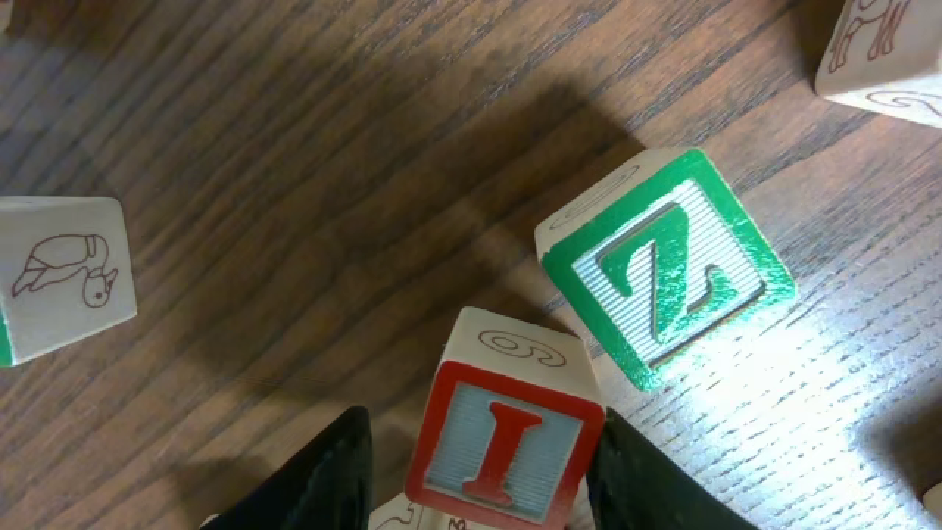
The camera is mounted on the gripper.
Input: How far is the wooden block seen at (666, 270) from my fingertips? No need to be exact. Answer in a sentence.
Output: The wooden block seen at (666, 270) sits 50 millimeters from the gripper's fingertips.
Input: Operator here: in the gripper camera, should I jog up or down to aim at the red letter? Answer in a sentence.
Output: Per the wrist feed, pointing the jaws at the red letter needs a move up.
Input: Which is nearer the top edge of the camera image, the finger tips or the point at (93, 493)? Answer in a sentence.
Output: The finger tips are closer to the top edge than the point at (93, 493).
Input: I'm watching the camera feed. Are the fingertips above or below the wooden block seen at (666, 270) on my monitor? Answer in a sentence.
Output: In the shot, the fingertips are below the wooden block seen at (666, 270).
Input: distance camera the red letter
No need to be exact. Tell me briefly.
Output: The depth at the red letter is 82 millimeters.
